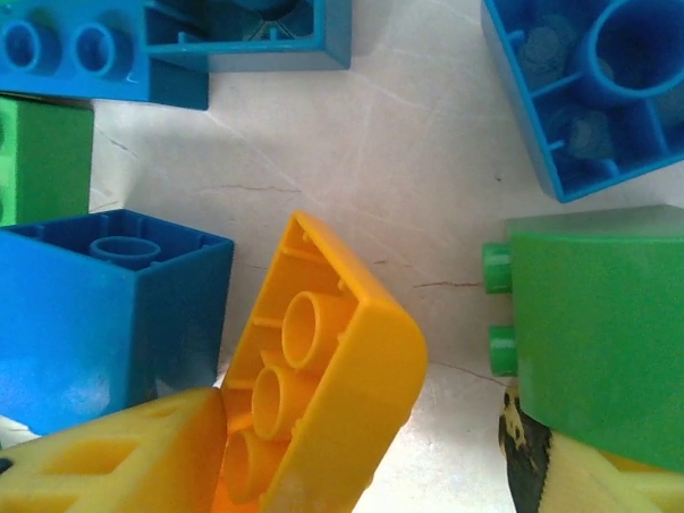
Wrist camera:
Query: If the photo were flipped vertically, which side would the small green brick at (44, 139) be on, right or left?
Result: Left
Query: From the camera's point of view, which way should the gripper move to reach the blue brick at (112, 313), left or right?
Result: Left
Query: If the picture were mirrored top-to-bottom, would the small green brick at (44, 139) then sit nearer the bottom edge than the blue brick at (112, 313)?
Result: Yes
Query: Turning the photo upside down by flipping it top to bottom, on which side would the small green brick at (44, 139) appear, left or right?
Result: Left
